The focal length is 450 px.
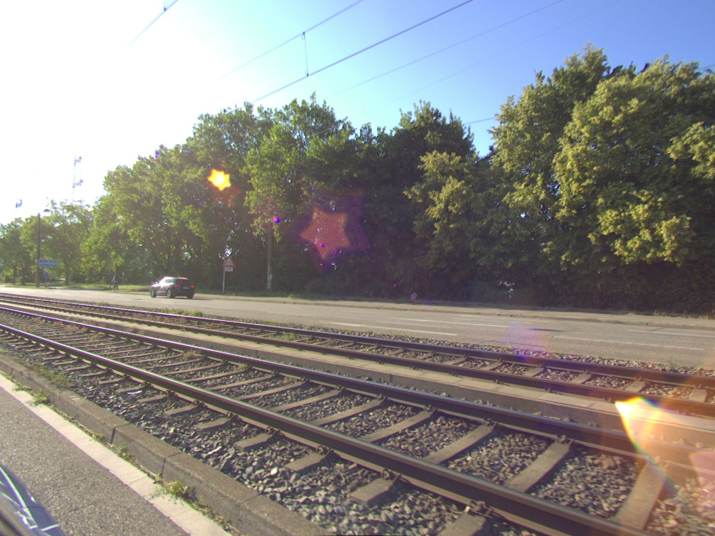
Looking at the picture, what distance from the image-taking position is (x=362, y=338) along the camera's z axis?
10278mm

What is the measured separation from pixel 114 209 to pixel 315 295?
39.3m

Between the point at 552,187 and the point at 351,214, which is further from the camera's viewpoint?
the point at 351,214

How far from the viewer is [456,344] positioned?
10174 millimetres

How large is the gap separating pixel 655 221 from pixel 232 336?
15966mm

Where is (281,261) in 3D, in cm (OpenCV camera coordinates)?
(-600, -46, 3551)

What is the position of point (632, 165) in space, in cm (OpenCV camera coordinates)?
(1174, -426, 1873)

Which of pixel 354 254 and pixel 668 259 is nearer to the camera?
pixel 668 259

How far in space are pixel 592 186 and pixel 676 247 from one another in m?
4.51

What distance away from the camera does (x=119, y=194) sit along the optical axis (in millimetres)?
53631

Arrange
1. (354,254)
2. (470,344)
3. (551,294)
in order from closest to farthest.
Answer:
(470,344)
(551,294)
(354,254)

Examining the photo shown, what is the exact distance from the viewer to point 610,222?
17786mm

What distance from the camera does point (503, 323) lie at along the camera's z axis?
16383mm

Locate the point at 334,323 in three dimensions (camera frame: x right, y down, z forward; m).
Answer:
(-0.81, 1.90, 15.87)

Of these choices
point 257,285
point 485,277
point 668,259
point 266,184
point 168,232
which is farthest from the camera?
point 168,232

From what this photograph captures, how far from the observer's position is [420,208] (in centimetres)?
2615

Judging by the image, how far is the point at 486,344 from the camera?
10.2 metres

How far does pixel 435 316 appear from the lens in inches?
836

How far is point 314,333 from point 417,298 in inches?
657

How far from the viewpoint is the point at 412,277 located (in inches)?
1028

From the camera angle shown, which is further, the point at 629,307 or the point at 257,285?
the point at 257,285

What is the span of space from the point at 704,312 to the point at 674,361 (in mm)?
11565

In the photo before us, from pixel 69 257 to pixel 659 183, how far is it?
82.4m
